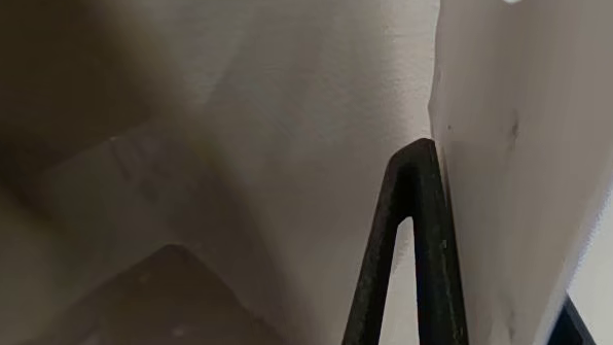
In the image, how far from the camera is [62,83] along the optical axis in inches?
7.04

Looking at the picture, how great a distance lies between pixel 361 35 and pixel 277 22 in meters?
0.026

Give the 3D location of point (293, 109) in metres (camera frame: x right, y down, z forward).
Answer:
(-0.003, -0.019, 0.204)

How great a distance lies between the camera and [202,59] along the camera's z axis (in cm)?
18.6

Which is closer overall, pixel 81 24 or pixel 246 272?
pixel 81 24

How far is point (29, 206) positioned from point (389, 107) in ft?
0.358

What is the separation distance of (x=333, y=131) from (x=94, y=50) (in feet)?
0.242

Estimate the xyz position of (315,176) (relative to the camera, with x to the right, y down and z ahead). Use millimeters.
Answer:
(3, 1, 221)

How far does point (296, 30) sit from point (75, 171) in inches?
2.88

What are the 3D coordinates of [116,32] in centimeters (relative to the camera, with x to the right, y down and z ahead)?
(-4.7, -3.5, 17.5)

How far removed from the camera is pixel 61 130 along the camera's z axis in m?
0.186

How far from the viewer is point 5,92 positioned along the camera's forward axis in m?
0.175

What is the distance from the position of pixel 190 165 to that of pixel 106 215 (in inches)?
1.14

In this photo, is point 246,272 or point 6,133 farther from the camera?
point 246,272

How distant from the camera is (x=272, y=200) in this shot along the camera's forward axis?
0.221 metres

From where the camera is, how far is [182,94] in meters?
0.190

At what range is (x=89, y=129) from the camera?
0.617ft

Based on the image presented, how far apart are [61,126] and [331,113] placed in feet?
0.250

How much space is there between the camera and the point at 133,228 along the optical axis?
211 mm

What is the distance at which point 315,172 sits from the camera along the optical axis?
8.64 inches
